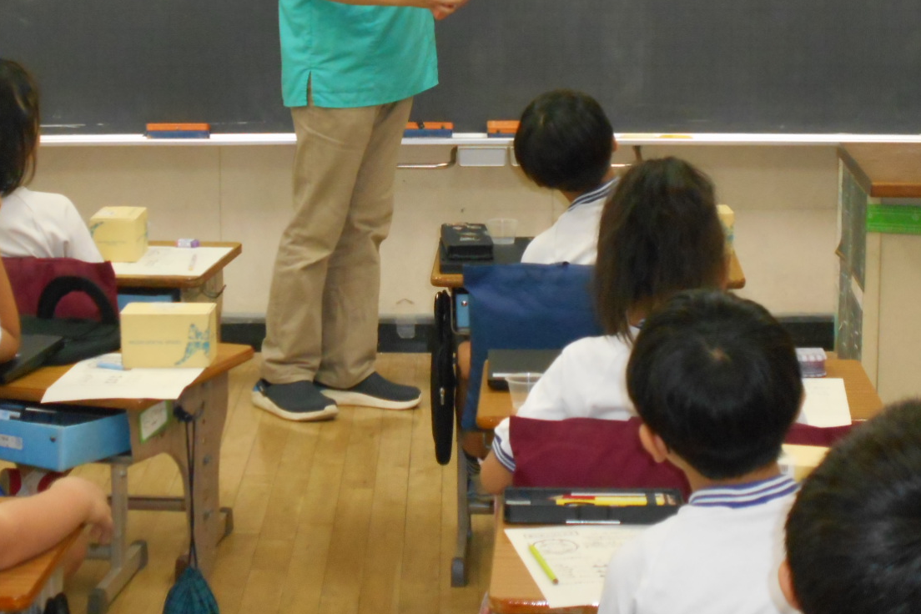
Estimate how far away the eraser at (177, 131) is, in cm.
675.5
